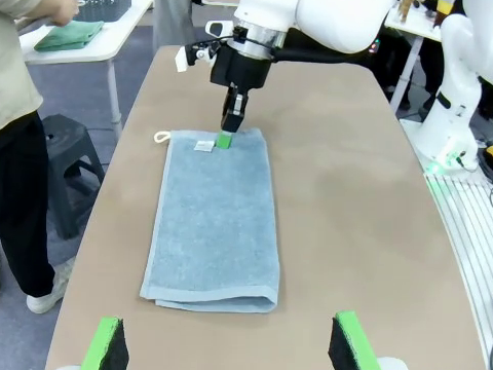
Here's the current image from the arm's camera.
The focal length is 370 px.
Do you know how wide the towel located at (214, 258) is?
178 mm
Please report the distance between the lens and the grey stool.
1343 mm
